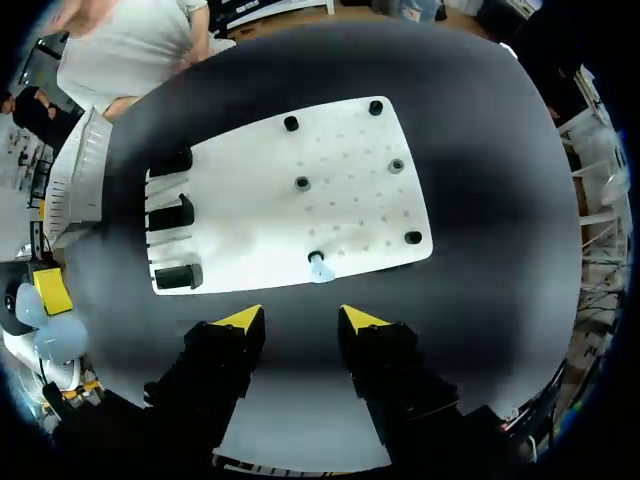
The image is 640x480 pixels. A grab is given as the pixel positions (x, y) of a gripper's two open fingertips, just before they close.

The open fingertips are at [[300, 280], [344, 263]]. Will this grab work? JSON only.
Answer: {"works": true}

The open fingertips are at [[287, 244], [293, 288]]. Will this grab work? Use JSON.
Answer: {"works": false, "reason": "misses"}

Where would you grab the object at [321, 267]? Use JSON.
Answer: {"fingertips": [[298, 271], [344, 259]]}

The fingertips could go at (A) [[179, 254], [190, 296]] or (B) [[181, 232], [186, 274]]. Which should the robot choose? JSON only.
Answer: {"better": "A", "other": "finger_hits_object"}

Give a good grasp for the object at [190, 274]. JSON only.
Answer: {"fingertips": [[182, 254], [190, 296]]}

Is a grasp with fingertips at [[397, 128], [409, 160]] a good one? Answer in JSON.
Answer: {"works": false, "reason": "misses"}

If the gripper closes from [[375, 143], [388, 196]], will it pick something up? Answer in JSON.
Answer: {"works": false, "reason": "slips"}

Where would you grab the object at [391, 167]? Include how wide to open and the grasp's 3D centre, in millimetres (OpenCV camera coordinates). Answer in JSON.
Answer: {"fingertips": [[392, 150], [402, 183]], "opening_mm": 32, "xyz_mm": [76, -57, 164]}

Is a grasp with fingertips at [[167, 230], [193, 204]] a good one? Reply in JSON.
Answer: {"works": false, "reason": "too_narrow"}

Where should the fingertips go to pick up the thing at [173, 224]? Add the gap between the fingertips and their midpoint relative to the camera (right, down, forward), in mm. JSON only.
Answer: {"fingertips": [[176, 198], [184, 238]], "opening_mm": 44, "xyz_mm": [-131, -16, 187]}

